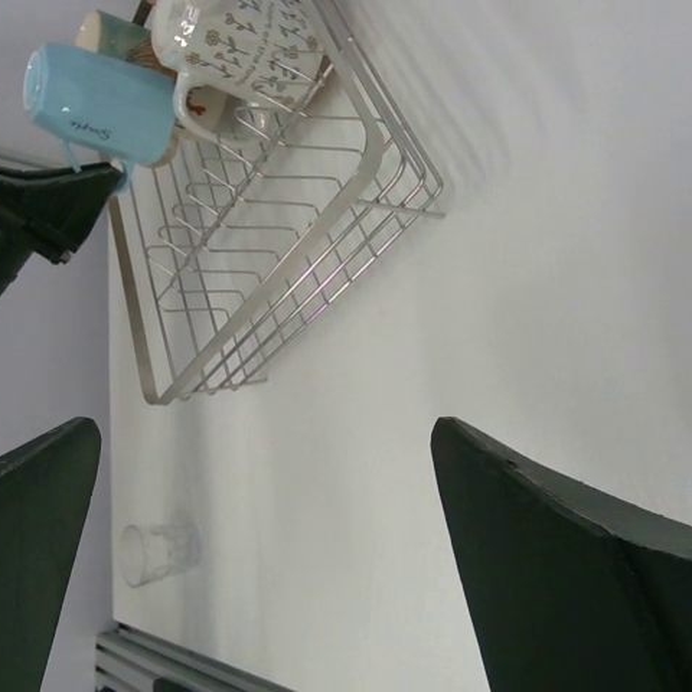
The left/right displacement of the light blue cup relative to the tool tip is 0.134m to the left.
The mug at (254, 49) is positioned to the gripper's left.
